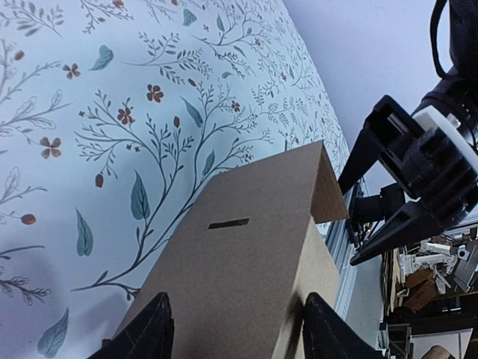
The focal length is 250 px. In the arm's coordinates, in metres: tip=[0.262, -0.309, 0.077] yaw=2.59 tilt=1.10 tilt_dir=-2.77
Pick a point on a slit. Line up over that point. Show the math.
Slit: at (228, 223)
Where the gripper would land: (237, 307)
Offset right in the image ≈ 0.029 m (as if seen from straight overhead; perspective puts the point's pixel left of the landing spot)
Offset up in the image ≈ 0.043 m
Image right, in the arm's axes = (cos(yaw), sin(yaw)) = (cos(2.59), sin(2.59)) = (-0.852, 0.524)
Image up, in the arm's axes = (-sin(yaw), cos(yaw)) = (-0.524, -0.852)
Move = offset right × image right + offset up × image up = 0.029 × (-0.852, 0.524) + 0.043 × (-0.524, -0.852) = (-0.047, -0.021) m
Target = tip + move = (0.262, -0.309) + (-0.047, -0.021) = (0.215, -0.330) m
Distance to move = √((-0.047)² + (-0.021)²) = 0.051 m
Lined up before moving (within 0.02 m)? 0.051 ≥ 0.02, so no
